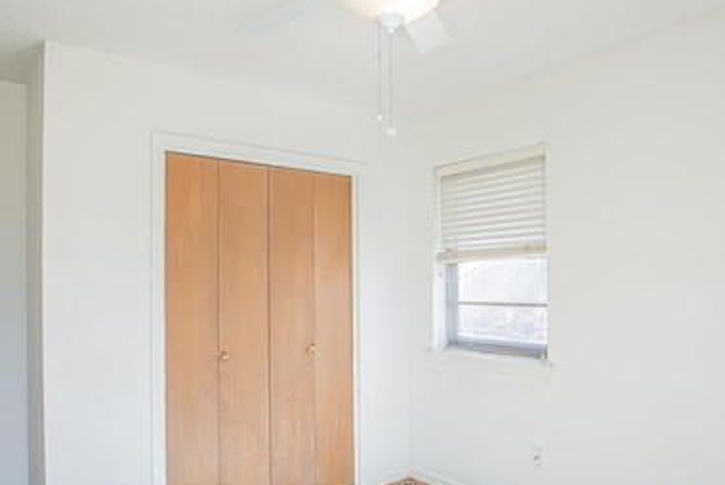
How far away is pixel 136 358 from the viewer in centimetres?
301

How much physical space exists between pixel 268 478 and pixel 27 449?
1.31 meters

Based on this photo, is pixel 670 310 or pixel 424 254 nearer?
pixel 670 310

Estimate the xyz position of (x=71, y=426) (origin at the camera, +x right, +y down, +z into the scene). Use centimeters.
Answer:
(-134, 86, 283)

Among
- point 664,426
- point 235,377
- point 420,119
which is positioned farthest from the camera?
point 420,119

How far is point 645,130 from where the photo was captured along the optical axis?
270cm

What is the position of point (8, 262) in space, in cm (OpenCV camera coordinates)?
(-191, 12, 340)

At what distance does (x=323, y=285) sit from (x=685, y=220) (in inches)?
79.4

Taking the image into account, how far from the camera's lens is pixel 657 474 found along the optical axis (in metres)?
2.58

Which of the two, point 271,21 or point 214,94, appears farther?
point 214,94

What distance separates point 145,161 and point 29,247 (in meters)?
0.82

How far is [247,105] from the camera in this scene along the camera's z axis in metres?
3.44

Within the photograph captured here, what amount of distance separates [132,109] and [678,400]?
288 centimetres

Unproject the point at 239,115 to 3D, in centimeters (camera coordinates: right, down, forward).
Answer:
(-67, -69, 341)

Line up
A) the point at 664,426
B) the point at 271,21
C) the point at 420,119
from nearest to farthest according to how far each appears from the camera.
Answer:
the point at 271,21, the point at 664,426, the point at 420,119

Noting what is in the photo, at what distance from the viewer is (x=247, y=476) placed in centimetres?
331

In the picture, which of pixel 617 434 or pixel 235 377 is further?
pixel 235 377

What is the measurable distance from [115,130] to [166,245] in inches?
23.5

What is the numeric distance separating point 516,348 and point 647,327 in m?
0.91

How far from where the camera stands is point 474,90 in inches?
138

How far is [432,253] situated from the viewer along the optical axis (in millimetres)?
3825

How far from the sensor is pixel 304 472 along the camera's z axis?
3.52 metres

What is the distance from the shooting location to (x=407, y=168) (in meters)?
4.06
